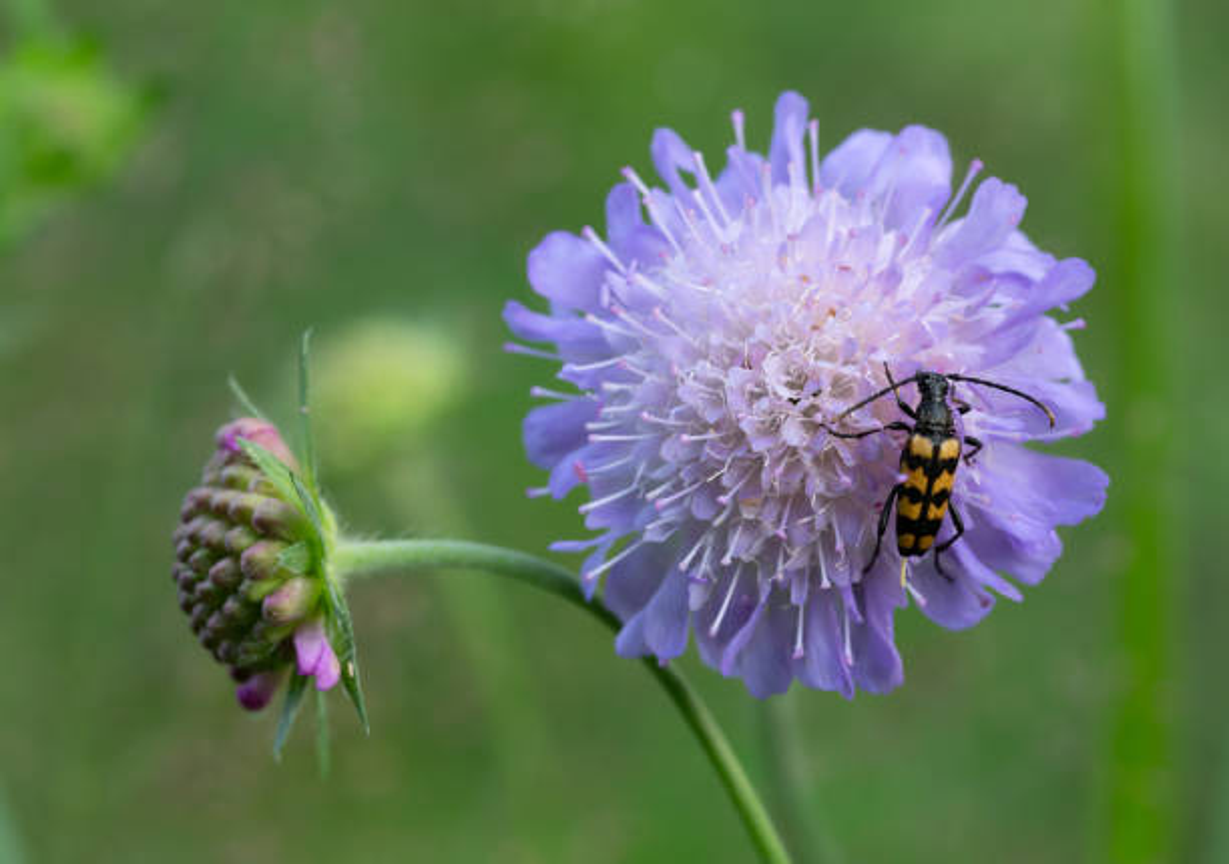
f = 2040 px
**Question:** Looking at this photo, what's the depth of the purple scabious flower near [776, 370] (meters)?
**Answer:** 0.132

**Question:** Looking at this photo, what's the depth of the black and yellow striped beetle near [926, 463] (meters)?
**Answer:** 0.126

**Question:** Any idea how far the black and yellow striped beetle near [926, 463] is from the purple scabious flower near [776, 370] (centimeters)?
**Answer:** 1.2

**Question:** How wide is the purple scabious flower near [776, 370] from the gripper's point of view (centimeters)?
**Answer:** 3.9

